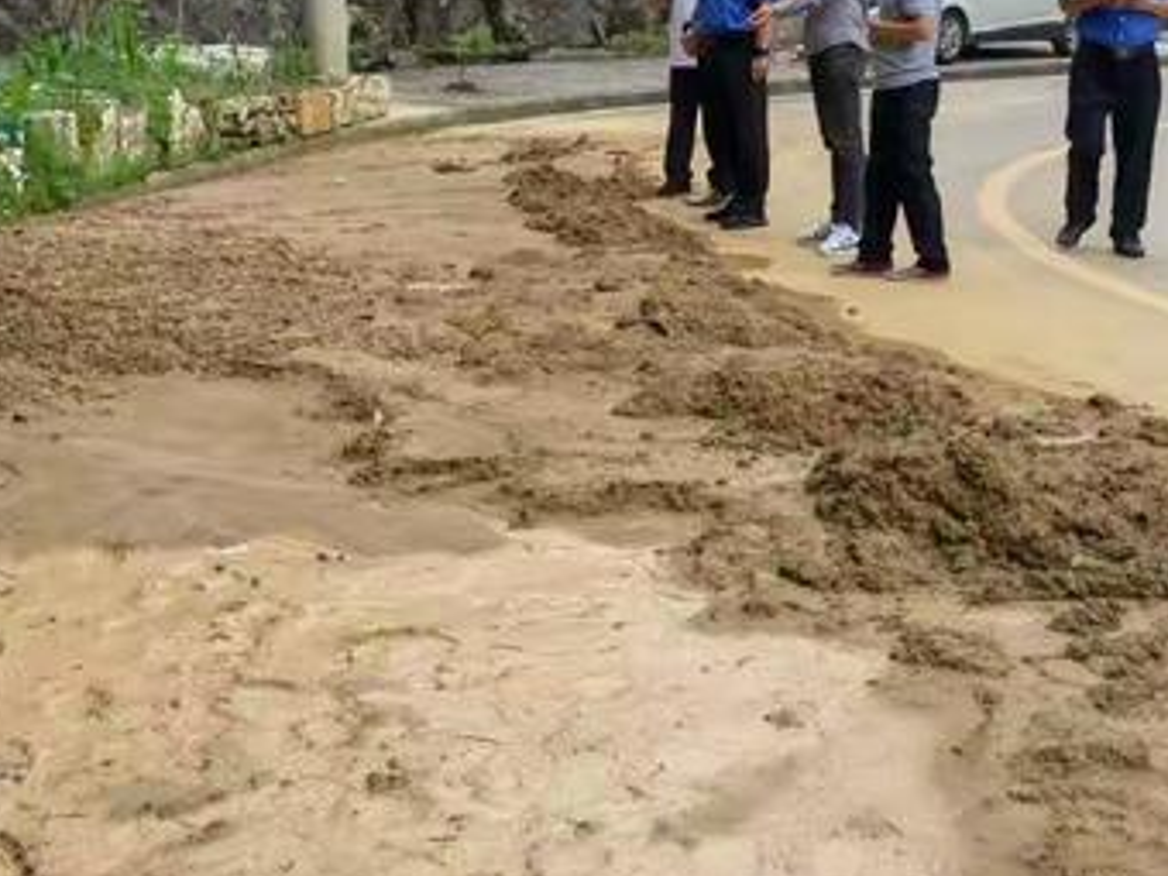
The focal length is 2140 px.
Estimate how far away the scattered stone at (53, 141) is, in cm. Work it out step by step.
Opposite edges: (24, 137), (80, 137)
Physical size ≈ 28.1 cm
Size in pixels = 80 - 24 = 56 px
Depth = focal length × physical size / size in pixels = 2140 × 28.1 / 56 = 1073.8 cm
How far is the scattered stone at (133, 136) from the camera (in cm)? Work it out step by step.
Opposite edges: (130, 106), (136, 161)
Physical size ≈ 31.1 cm
Size in pixels = √((136 - 130)² + (161 - 106)²) = 55 px
Depth = focal length × physical size / size in pixels = 2140 × 31.1 / 55 = 1210.1 cm
